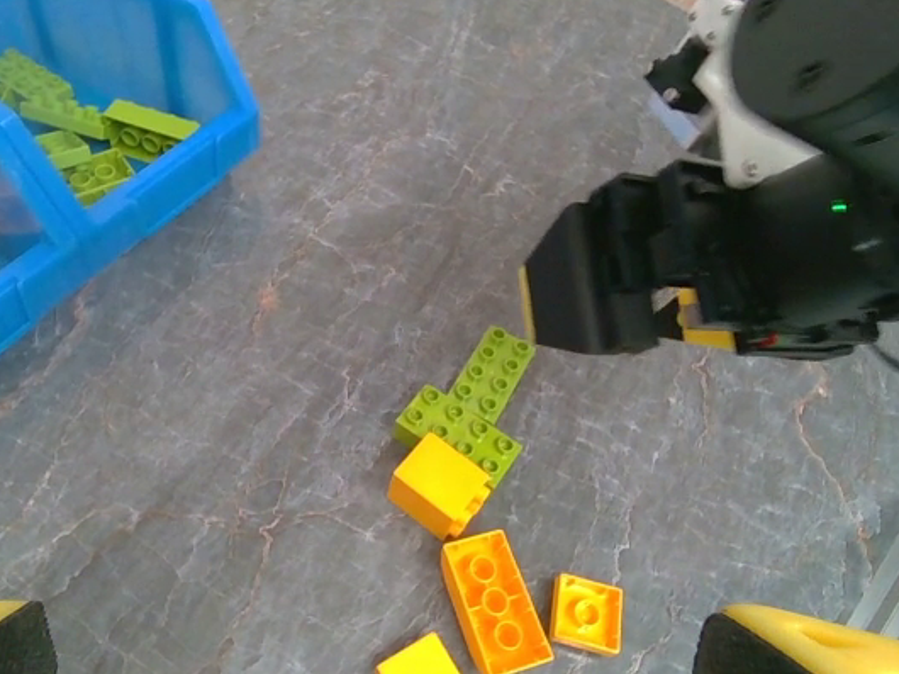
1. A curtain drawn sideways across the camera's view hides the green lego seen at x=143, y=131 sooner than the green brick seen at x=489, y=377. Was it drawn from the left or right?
left
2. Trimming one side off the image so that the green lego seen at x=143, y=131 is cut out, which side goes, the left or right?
left
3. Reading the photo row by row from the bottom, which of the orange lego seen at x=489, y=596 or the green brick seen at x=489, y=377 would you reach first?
the orange lego
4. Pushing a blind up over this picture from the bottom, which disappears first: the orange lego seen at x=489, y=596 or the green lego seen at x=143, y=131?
the orange lego
